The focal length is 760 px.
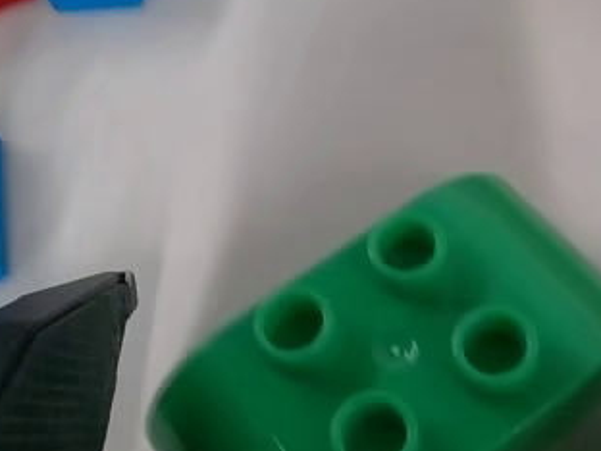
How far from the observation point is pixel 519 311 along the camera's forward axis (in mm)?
83

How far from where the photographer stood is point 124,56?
0.510 feet

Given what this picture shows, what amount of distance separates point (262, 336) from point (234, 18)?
8.6 centimetres

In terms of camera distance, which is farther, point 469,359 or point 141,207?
point 141,207

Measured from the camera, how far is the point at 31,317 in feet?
0.26

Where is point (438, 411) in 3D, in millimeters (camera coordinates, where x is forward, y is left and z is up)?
(80, -15, -20)

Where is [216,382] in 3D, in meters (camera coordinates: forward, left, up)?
(0.089, 0.010, -0.018)

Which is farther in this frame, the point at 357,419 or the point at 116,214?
the point at 116,214

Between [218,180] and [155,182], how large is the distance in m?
0.01

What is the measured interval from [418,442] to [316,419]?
12 millimetres

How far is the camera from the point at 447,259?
89mm

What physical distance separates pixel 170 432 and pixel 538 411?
0.04 meters

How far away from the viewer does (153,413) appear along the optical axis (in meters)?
0.10

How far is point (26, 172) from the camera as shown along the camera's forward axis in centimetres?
14.4

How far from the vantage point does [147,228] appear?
0.13 metres

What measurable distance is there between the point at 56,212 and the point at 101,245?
1.3 centimetres

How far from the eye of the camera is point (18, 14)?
17.2 centimetres

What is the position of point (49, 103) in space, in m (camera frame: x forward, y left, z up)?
(0.154, 0.049, 0.024)

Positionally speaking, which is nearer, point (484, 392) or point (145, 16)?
point (484, 392)

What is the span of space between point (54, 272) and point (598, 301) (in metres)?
0.09

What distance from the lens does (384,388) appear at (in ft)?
0.27
